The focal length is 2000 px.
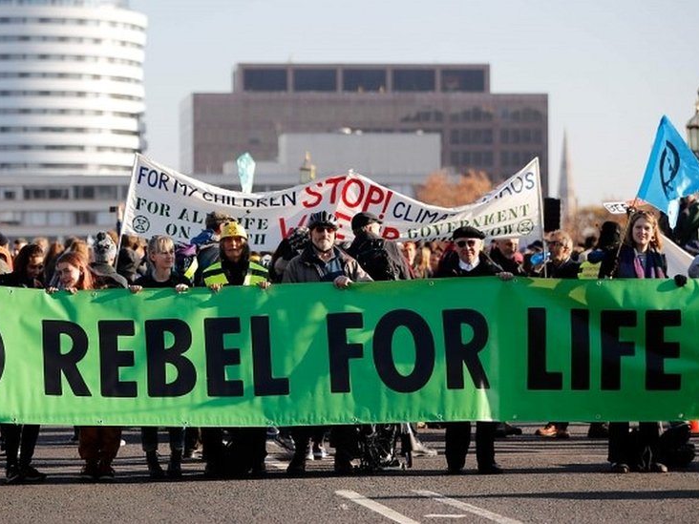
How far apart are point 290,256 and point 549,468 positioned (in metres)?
3.03

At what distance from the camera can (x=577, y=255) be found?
23.2m

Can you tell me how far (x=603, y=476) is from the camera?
14738mm

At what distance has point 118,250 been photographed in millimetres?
20080

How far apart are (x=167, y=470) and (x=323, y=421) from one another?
1562 millimetres

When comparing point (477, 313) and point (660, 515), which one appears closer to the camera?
point (660, 515)

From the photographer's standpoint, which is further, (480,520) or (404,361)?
(404,361)

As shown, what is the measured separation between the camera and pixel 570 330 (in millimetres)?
14776

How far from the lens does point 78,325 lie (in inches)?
584

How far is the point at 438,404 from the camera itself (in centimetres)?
1473

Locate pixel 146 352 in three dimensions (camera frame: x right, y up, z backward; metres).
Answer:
(-1.51, -0.67, -14.84)

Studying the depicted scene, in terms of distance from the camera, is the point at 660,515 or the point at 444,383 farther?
the point at 444,383

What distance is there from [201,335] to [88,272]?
1.17 meters

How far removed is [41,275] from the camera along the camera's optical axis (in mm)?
17046

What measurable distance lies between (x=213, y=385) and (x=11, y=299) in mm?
1624

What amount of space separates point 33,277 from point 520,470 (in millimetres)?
4122

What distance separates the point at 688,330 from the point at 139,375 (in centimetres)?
408

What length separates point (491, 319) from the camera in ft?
48.6

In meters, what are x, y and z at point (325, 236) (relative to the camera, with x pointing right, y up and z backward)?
(-0.19, 0.20, -15.34)

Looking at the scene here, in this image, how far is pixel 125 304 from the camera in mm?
14920

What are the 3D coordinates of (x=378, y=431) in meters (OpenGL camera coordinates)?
(0.22, -1.30, -15.27)
